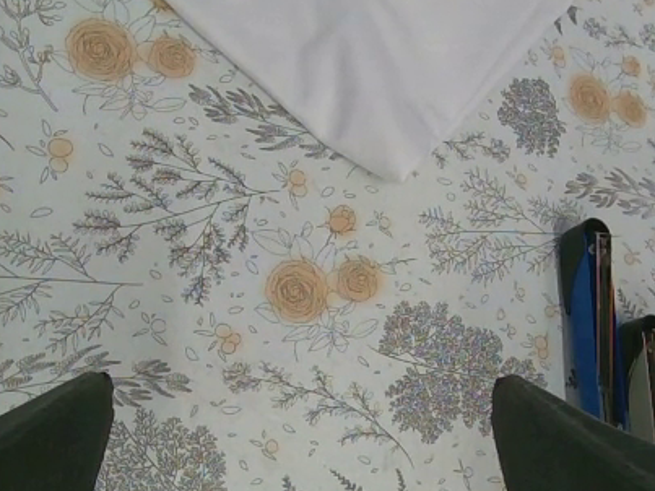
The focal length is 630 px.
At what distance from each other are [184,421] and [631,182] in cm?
38.1

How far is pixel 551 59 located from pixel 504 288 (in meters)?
0.190

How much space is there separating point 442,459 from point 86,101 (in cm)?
30.3

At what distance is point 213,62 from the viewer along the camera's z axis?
1.315 ft

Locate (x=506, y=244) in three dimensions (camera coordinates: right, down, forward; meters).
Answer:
(0.124, 0.000, 0.445)

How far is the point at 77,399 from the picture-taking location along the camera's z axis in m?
0.126

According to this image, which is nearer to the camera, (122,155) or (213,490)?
(213,490)

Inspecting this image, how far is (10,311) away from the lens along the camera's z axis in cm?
32.5

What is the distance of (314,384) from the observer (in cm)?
37.3

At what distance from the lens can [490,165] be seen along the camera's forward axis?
1.496 ft

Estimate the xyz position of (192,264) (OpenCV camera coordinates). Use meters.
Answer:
(-0.078, 0.011, 0.365)

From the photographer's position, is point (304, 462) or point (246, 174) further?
point (246, 174)

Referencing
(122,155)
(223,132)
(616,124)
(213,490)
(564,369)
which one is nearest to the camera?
(213,490)

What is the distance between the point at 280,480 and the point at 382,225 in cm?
17.2

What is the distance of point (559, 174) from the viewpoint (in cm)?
47.6

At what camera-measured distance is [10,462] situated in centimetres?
9.7

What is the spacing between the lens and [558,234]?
46.3cm

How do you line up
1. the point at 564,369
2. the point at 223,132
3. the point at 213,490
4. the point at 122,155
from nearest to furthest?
1. the point at 213,490
2. the point at 122,155
3. the point at 223,132
4. the point at 564,369

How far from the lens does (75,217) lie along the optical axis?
13.73 inches

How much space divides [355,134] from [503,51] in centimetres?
14.7

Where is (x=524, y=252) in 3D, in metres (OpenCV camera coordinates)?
(0.138, 0.006, 0.448)

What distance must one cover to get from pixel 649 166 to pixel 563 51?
0.373 ft

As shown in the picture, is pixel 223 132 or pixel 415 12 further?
pixel 415 12
